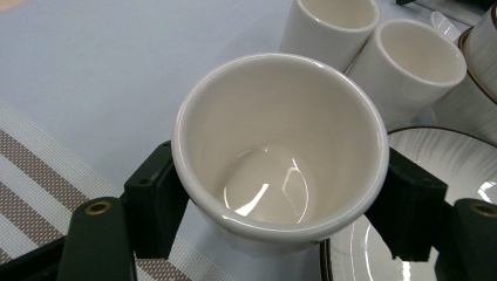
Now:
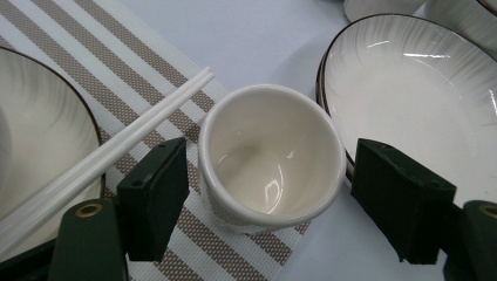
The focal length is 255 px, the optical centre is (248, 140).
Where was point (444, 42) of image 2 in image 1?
[464, 150]
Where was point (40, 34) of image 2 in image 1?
out of view
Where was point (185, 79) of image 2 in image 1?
hidden
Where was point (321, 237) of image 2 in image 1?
out of view
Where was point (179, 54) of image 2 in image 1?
hidden
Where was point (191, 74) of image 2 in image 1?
hidden
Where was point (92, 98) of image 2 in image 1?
out of view
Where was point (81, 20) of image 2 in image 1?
[14, 186]
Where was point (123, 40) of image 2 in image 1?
[70, 205]
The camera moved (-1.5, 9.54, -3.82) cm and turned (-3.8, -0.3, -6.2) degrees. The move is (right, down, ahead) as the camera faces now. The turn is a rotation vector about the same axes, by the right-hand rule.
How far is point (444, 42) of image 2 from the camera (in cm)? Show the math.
In image 1: (464, 150)
Lens distortion: small
Corrected for the turn = (464, 150) rotated by (3.8, 0.3, 6.2) degrees = (464, 156)
Disparity in y = 156 - 42 = 114 px
Pixels from centre = 156 - 140 = 16 px
Depth = (focal length * move down - pixels from centre * move ahead) / disparity = (255 * 9.54 - 16 * (-3.82)) / 114 = (2432.7 - (-61.12)) / 114 = 2493.82 / 114 = 21.9 cm
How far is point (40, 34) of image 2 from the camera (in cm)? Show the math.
In image 1: out of view, so can't triangulate
Estimated depth ≈ 18.4 cm
